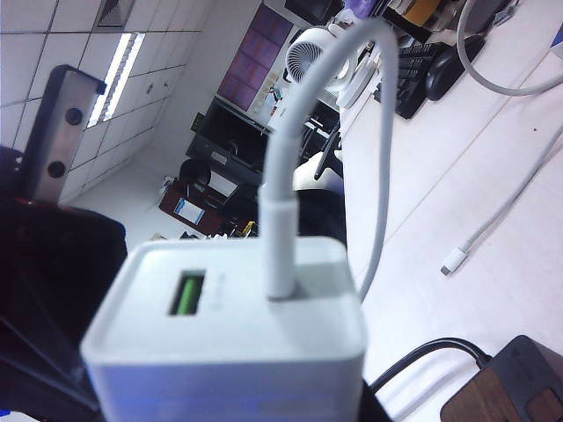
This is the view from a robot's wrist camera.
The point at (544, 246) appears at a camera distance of 27.4 cm.
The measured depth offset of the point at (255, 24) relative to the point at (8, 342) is 606.9 cm.
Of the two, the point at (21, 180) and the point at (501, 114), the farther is the point at (501, 114).
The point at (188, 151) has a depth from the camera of 670.9 cm.
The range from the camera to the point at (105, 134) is 530.5 cm.
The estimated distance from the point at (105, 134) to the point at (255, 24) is 282.3 cm.
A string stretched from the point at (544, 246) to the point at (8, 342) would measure 30.2 cm.
